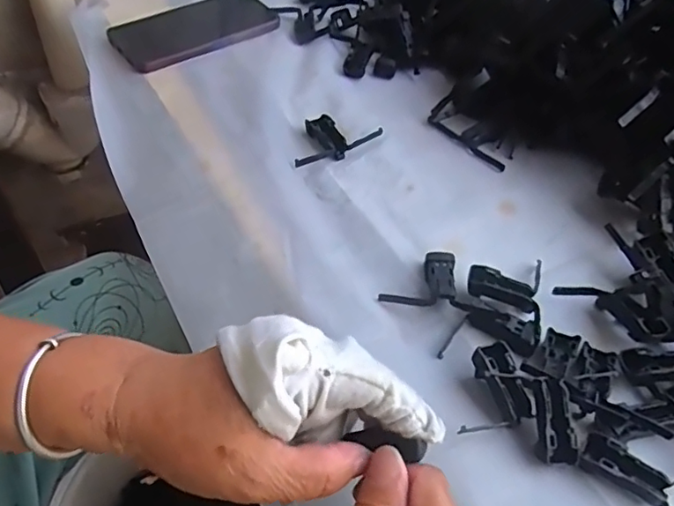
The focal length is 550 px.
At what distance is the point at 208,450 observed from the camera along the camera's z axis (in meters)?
0.213

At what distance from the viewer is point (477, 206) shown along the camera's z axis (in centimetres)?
44.9

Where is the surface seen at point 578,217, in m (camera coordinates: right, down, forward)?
(0.189, -0.028, 0.449)

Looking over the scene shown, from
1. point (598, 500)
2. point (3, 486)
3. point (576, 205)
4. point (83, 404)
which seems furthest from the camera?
point (576, 205)

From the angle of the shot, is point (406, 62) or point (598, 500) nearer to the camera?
point (598, 500)

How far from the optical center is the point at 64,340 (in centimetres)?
25.4

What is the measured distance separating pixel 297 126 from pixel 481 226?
18.0 centimetres

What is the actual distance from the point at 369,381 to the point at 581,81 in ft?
1.112

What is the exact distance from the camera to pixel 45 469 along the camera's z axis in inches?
15.03

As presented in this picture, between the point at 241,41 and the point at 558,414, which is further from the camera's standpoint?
the point at 241,41

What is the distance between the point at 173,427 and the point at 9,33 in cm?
66.3

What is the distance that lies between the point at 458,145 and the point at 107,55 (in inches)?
13.72

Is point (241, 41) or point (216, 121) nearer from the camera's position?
point (216, 121)

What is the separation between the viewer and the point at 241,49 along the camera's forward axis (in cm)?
55.5

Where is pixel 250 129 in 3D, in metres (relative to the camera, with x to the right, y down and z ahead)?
(-0.072, -0.103, 0.463)

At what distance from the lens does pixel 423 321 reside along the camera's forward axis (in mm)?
373

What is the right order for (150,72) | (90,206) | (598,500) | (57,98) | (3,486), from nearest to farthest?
1. (598,500)
2. (3,486)
3. (150,72)
4. (57,98)
5. (90,206)

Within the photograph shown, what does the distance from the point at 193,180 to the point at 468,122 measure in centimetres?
24.8

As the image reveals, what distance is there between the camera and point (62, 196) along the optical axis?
0.892 m

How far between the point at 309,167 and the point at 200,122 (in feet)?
0.338

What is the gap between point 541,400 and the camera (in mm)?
323

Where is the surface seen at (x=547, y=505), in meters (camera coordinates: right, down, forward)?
(0.115, 0.139, 0.308)

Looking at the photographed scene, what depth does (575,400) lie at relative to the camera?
13.18 inches
